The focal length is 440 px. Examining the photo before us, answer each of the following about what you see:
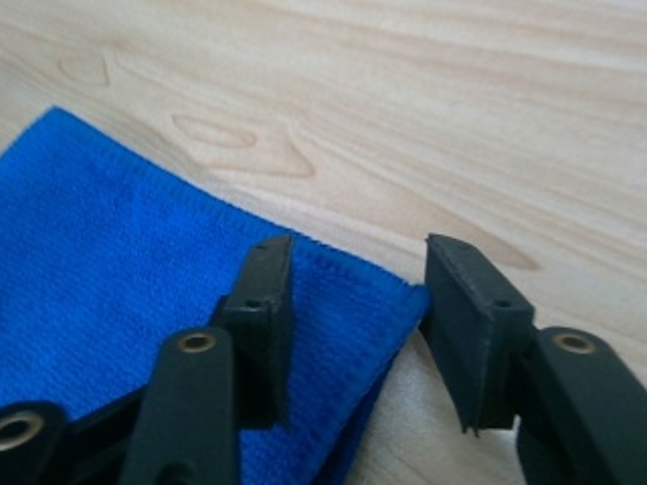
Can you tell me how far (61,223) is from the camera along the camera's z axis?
4.80 inches

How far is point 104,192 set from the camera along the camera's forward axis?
0.410 feet

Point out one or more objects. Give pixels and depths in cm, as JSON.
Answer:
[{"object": "towel", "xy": [77, 263], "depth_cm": 11.7}]

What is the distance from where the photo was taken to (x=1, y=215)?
0.405 ft

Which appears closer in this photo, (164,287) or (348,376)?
(348,376)

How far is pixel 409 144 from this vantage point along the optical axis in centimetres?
14.3

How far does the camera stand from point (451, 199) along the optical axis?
0.13m

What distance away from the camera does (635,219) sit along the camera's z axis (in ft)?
0.40

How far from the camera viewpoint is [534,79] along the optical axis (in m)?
0.15

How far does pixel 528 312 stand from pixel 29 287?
0.389 feet

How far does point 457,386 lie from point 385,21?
0.14 meters

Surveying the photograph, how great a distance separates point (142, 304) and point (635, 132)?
0.15 meters

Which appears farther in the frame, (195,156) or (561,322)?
(195,156)

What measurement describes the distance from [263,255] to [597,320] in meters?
0.09

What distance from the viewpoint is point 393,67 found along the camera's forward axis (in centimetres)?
15.7

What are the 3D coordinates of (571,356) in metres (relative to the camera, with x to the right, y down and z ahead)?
(0.036, 0.017, 0.063)

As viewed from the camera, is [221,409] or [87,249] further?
[87,249]

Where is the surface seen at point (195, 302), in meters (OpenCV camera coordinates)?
(-0.031, 0.014, 0.106)
